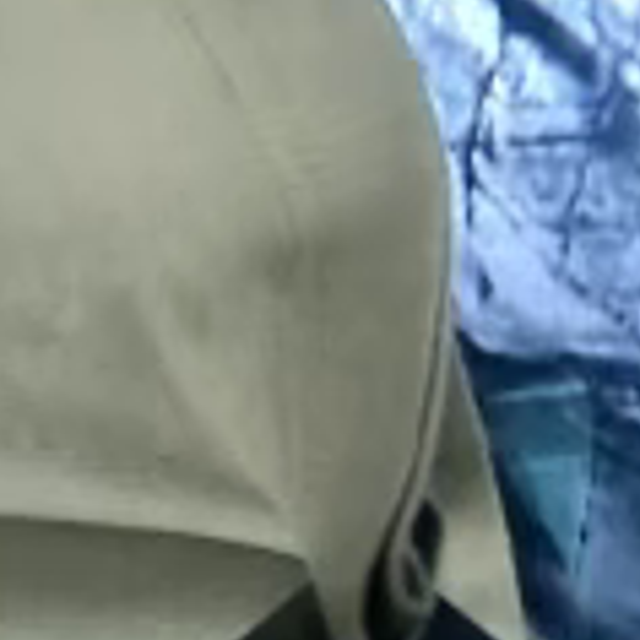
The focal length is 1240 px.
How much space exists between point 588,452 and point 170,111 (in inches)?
3.49

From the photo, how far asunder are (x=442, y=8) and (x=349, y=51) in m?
0.014

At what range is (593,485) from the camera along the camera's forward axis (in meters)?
0.211

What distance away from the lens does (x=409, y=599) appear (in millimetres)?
150

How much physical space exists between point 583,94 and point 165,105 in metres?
0.058

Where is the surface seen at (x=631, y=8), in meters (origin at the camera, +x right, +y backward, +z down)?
(0.040, -0.165, -0.040)

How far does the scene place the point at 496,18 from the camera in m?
0.168

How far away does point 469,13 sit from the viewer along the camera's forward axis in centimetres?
16.8

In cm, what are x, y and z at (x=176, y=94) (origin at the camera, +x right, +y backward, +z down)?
(-2.0, -17.8, -3.1)

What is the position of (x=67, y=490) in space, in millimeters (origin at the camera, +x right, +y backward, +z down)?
(-42, -206, 29)

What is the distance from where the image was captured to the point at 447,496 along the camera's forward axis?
0.211 meters

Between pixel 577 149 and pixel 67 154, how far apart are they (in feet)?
0.239

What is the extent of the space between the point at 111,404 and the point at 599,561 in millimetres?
92

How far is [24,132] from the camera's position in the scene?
18.2cm

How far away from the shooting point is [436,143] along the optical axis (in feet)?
0.586

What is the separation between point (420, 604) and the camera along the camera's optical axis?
14.7 centimetres

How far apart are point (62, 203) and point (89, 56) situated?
0.074ft

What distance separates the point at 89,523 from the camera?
209 millimetres
